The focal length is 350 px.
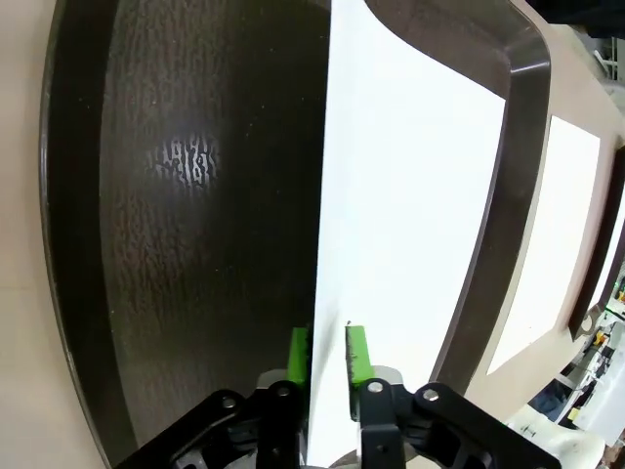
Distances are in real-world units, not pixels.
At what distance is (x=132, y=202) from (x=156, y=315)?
0.172ft

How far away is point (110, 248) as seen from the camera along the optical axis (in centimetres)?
12.6

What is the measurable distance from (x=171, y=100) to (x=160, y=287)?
0.257ft

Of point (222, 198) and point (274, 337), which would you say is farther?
point (274, 337)

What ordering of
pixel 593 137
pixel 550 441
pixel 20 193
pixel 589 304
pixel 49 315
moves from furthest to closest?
pixel 550 441 > pixel 589 304 > pixel 593 137 > pixel 49 315 > pixel 20 193

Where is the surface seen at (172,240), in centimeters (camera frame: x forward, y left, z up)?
(13.9, 5.8, -0.1)

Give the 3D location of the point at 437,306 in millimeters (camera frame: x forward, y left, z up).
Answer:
(248, -95, -50)

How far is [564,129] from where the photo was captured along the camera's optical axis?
0.295 meters

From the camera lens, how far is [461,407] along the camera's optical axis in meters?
0.087

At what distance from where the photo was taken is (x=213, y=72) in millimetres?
124

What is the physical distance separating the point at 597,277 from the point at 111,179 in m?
0.696

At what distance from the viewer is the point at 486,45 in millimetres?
191

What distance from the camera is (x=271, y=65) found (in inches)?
5.30

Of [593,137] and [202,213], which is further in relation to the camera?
[593,137]

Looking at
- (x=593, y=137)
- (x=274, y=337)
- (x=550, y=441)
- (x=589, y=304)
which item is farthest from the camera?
(x=550, y=441)

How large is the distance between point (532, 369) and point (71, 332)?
0.642m

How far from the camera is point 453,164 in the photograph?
0.206m

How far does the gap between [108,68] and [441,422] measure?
6.27 inches

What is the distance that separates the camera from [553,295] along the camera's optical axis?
0.416 m

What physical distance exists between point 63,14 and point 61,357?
14.6 centimetres

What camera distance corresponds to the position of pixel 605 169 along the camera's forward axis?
1.363ft

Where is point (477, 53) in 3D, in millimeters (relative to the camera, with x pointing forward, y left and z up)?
(188, -107, 120)

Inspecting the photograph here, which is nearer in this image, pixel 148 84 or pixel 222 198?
pixel 148 84
